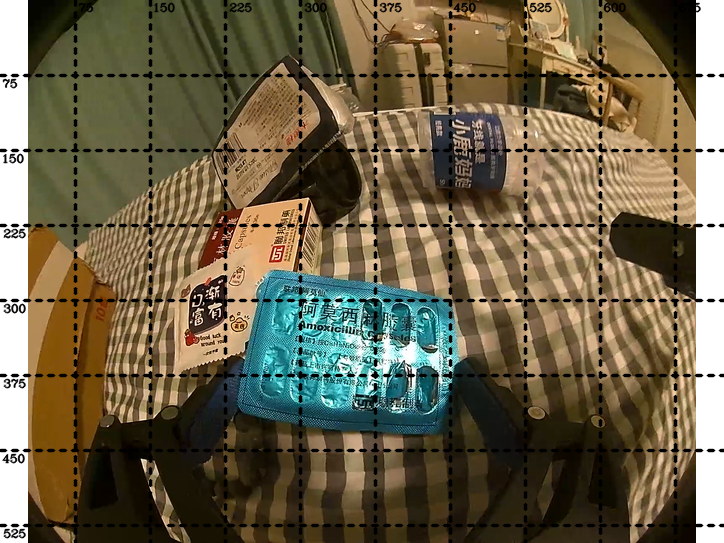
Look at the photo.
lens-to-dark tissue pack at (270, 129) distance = 13.0 centimeters
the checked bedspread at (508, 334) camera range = 10.9 centimeters
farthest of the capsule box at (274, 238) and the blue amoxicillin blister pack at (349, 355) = the capsule box
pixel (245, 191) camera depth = 16.1 centimeters
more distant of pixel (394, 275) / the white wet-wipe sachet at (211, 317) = pixel (394, 275)
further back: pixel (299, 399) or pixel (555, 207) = pixel (555, 207)
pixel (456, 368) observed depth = 10.2 centimeters
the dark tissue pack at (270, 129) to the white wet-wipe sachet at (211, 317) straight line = 11.4 centimeters
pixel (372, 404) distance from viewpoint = 9.4 centimeters
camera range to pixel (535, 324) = 10.7 centimeters
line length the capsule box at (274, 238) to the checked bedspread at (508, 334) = 13.4 centimeters
